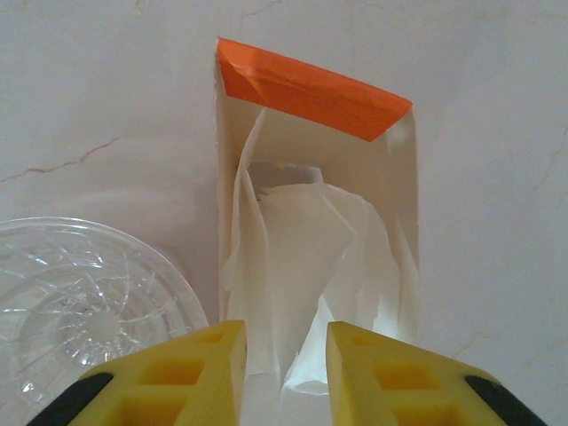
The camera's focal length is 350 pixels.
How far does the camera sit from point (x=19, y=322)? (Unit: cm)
15.9 cm
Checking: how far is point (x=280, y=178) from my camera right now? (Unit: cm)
21.7 cm
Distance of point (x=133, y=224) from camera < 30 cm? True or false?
true
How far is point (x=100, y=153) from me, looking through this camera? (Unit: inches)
7.6 in
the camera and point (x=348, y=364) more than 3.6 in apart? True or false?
false
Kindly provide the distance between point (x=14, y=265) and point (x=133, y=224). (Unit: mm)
74 mm
